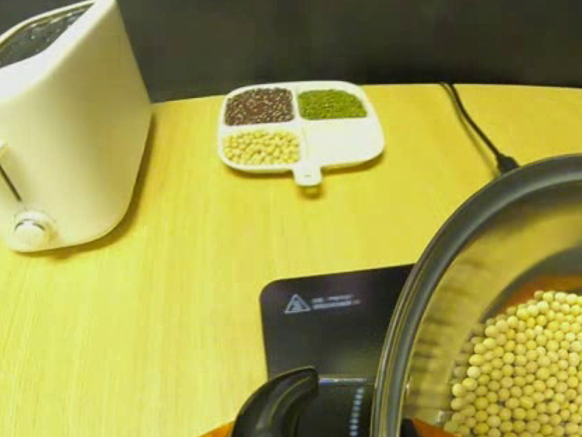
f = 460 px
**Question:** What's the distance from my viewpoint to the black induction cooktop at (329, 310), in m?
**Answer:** Roughly 0.23 metres.

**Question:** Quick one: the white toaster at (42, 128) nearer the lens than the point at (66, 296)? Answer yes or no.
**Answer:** Yes.

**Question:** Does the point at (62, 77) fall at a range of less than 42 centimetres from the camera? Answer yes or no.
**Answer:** Yes.

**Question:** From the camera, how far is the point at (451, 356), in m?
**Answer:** Roughly 0.18 metres.

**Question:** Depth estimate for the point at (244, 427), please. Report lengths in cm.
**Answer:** Roughly 11 centimetres.

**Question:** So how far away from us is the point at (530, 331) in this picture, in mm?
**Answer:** Roughly 187 millimetres.

